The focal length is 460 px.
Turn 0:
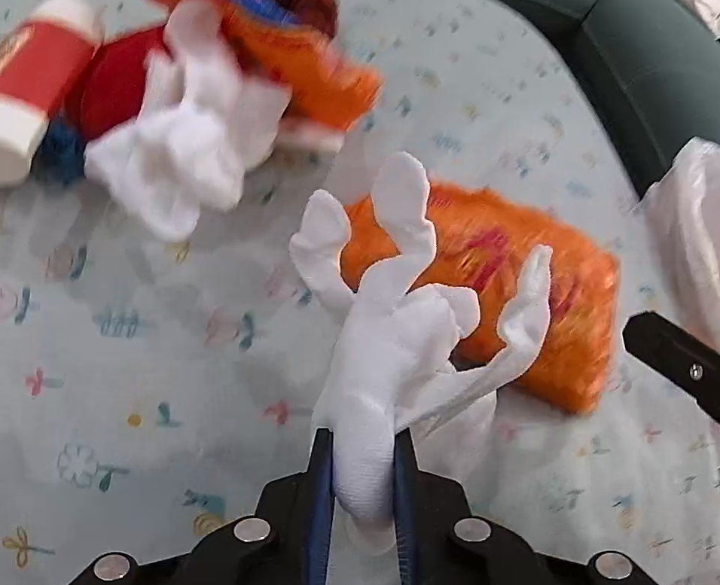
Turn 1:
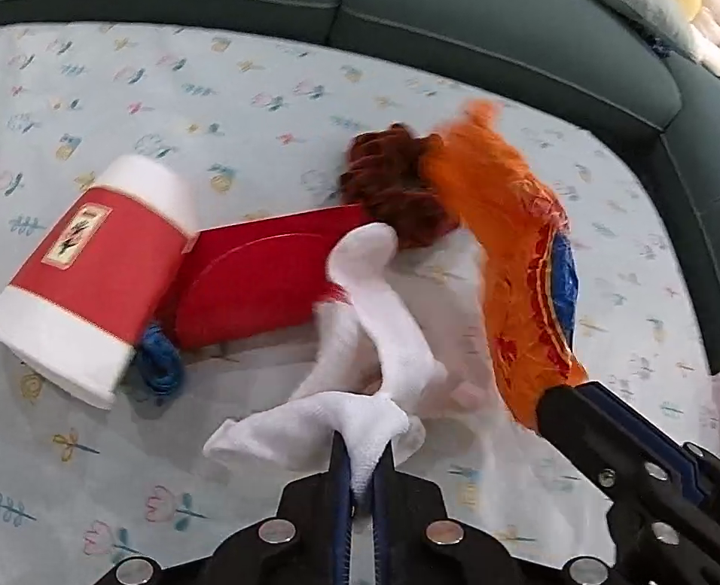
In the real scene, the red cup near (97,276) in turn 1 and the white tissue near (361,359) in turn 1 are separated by 8.9 cm, point to point.
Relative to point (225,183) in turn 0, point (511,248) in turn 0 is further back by 2.9 cm.
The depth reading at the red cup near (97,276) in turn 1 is 13.4 cm.
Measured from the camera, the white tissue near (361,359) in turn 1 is 13.5 cm away.
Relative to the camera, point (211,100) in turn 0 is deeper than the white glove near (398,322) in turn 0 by 4.1 cm.
